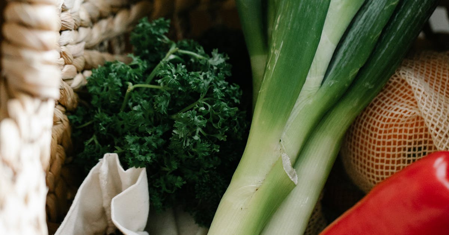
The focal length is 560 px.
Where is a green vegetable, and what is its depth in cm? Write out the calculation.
Location: (166, 120)
Opposite edges: (130, 37), (218, 201)
Span in the image = √((218 - 130)² + (201 - 37)²) = 186 px
Physical span ≈ 14.5 cm
Depth = focal length × physical span / span in the image = 560 × 14.5 / 186 = 43.7 cm
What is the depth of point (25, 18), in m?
0.29
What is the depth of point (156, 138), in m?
0.42
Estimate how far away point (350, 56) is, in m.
0.44
